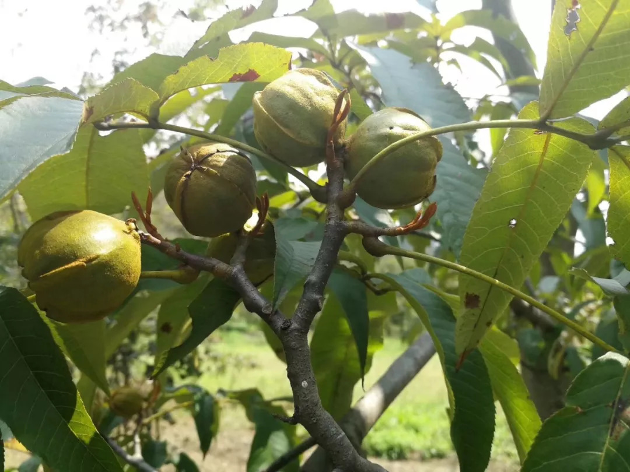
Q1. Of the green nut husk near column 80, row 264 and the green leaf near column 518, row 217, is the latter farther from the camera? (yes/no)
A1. Yes.

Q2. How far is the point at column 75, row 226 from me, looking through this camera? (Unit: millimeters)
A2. 272

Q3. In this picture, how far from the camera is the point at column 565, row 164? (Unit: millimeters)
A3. 307

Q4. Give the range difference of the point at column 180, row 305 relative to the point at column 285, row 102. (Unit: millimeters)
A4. 74

